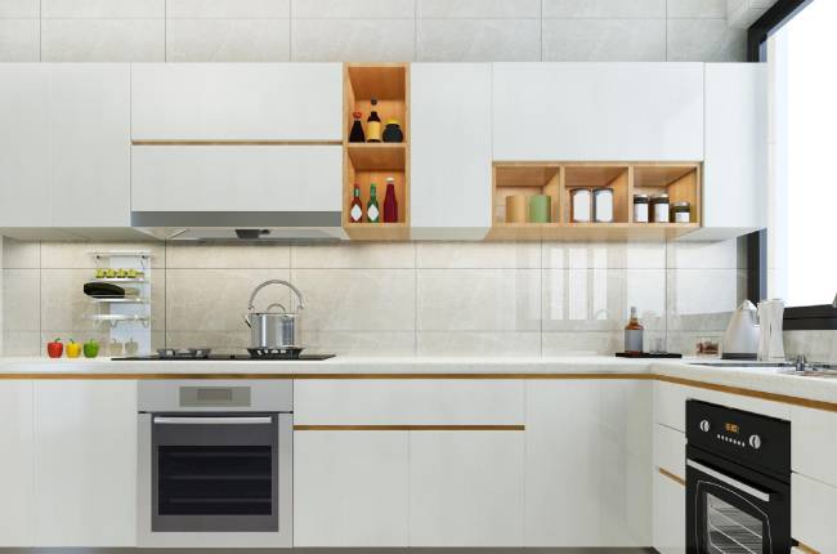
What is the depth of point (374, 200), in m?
3.102
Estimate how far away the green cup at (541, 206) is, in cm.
311.9
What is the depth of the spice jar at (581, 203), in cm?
309.4
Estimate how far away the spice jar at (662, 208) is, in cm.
308.4
